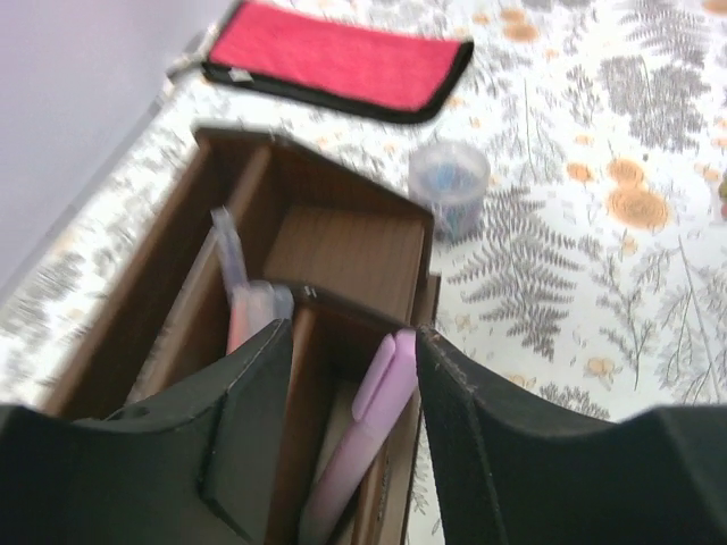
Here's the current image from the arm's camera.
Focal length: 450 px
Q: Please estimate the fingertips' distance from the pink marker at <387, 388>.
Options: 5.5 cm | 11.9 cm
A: 5.5 cm
